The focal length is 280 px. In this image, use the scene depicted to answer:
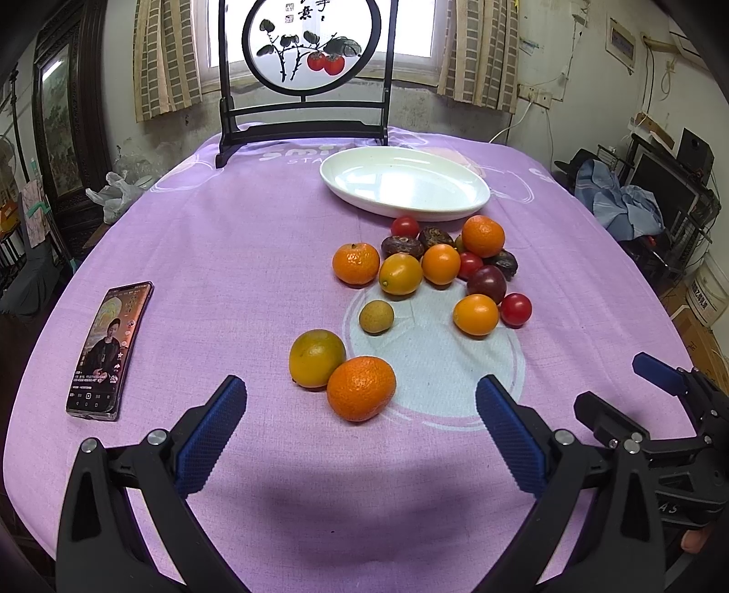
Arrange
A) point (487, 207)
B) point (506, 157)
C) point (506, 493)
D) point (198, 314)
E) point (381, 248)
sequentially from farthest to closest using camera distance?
point (506, 157)
point (487, 207)
point (381, 248)
point (198, 314)
point (506, 493)

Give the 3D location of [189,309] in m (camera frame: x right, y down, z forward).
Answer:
(-0.161, 0.009, 0.230)

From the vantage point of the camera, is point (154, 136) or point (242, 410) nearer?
point (242, 410)

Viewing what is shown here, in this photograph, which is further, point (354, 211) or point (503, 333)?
point (354, 211)

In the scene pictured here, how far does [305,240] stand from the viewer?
0.304 metres

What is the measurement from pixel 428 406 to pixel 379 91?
1.193m

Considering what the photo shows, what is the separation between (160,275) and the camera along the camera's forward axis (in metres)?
0.258

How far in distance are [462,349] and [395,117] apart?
1146 millimetres

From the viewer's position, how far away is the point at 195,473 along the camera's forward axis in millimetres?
60

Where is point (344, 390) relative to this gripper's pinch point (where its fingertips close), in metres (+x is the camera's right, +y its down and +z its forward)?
(-0.009, 0.017, 0.025)

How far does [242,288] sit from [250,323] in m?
0.045

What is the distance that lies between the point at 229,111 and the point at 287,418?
603 millimetres

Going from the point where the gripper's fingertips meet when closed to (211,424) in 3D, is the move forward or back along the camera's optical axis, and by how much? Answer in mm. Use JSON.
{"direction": "back", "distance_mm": 54}

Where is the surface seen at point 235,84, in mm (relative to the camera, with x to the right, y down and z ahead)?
(-522, -905, 830)

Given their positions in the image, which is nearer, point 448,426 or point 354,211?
point 448,426

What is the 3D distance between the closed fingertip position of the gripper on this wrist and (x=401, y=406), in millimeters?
71

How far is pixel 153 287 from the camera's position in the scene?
0.244 metres

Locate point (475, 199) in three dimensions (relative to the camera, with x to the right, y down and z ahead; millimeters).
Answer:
(172, -150, 373)

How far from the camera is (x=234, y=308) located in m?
0.235

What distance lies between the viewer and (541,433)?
65mm

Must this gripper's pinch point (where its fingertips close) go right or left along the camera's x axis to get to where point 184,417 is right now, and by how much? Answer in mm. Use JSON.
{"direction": "left", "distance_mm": 57}

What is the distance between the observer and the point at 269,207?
351mm

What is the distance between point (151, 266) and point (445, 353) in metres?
0.334

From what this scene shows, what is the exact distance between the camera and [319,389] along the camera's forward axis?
0.190m

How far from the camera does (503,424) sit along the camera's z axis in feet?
0.266

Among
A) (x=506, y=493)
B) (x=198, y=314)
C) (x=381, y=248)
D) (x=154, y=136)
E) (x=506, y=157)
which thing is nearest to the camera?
(x=506, y=493)

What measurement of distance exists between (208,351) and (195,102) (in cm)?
119.0
